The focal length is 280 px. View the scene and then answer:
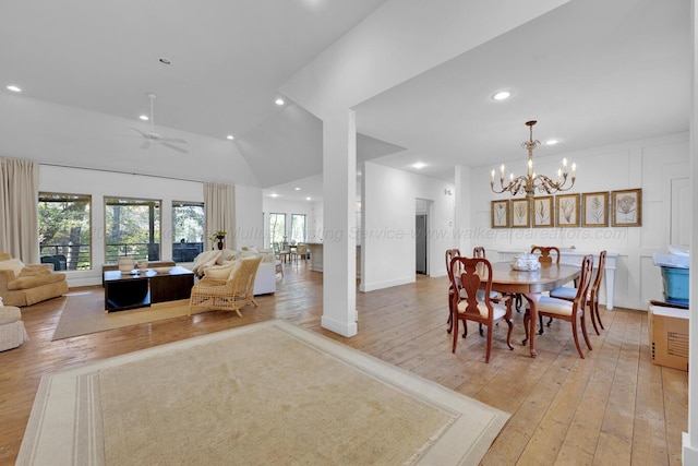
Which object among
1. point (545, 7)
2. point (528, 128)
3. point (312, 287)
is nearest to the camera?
point (545, 7)

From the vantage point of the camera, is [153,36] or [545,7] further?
[153,36]

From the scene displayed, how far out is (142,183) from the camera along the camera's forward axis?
23.0ft

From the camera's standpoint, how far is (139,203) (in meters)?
7.16

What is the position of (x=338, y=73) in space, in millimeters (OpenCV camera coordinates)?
(-121, -1854, 3240)

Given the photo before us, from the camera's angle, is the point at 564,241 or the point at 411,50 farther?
the point at 564,241

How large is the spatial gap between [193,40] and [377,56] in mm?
2106

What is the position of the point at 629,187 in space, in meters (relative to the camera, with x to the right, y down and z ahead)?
(4.26, -0.69, 4.22)

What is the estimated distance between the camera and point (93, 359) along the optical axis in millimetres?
2576

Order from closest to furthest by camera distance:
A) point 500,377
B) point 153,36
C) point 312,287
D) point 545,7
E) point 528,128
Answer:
point 545,7
point 500,377
point 153,36
point 528,128
point 312,287

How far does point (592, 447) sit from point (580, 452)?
10 cm

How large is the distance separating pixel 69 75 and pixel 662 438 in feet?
22.7

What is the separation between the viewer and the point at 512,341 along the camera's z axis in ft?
9.79

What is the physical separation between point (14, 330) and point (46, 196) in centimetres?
476

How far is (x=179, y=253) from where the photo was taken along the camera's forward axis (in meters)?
7.82

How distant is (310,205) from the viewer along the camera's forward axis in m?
13.2

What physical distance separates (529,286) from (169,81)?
17.0 feet

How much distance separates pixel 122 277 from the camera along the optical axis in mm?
4281

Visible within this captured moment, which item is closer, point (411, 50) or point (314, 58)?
point (411, 50)

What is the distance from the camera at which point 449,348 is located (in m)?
2.80

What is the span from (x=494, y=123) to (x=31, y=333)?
6198 mm

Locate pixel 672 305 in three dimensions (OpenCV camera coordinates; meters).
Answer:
(3.08, 0.68, 2.65)

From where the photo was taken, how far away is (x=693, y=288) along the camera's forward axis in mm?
1285
